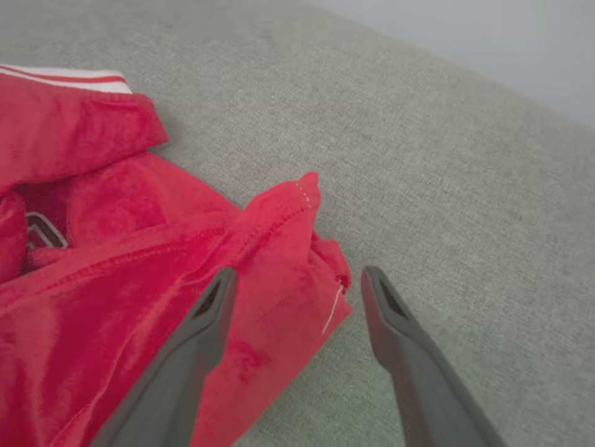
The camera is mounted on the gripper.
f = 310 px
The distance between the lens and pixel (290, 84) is 219 mm.
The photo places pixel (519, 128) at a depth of 217 mm.
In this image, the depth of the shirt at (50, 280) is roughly 115 mm.
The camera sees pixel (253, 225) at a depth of 128 mm.
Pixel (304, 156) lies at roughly 191 mm from the camera.
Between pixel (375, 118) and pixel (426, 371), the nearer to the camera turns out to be pixel (426, 371).
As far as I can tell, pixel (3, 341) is 108 mm from the camera.
